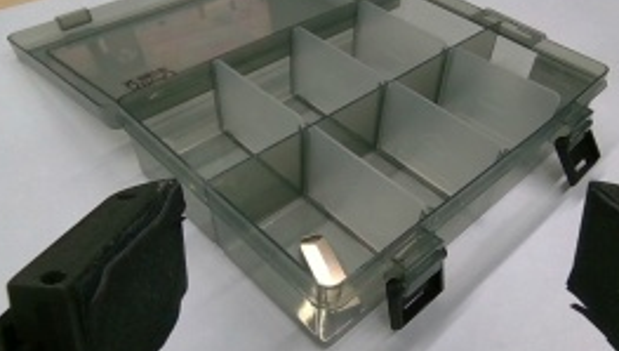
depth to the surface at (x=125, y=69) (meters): 0.297
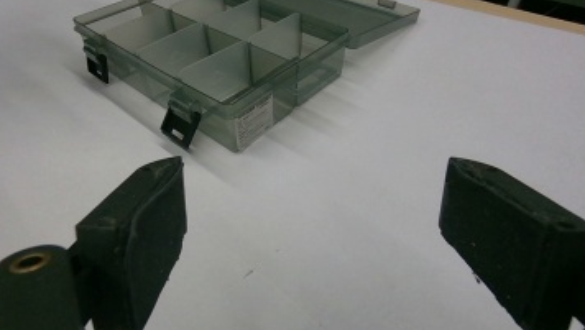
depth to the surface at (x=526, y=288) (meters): 0.071
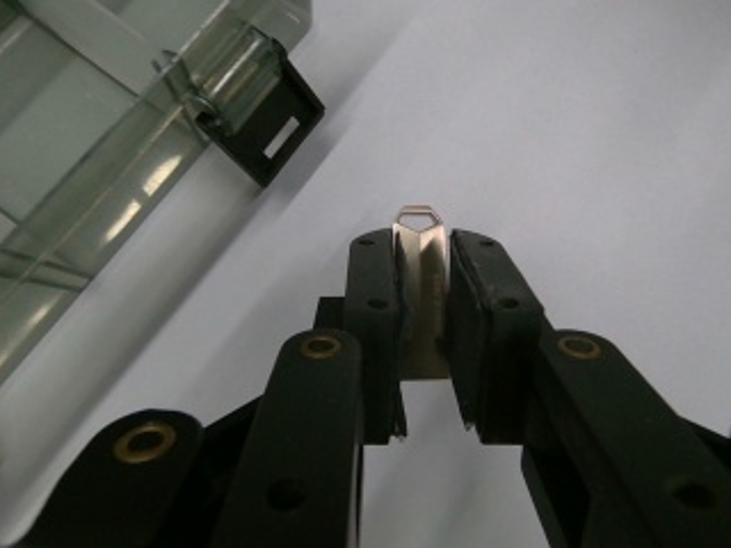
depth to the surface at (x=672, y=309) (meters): 0.141
